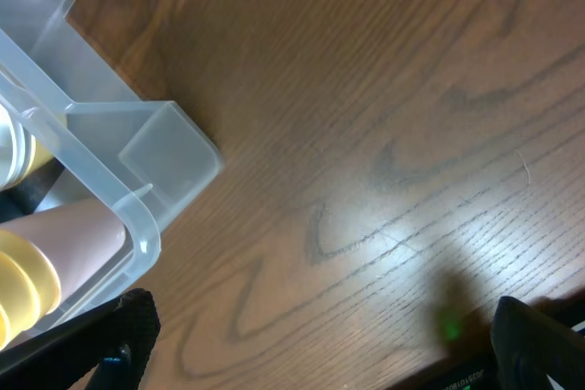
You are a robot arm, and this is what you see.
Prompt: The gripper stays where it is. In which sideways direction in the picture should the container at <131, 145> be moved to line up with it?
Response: Right

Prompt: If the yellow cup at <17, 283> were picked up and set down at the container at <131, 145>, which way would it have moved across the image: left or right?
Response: Right

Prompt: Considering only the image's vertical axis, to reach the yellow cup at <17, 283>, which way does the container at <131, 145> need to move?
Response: Down

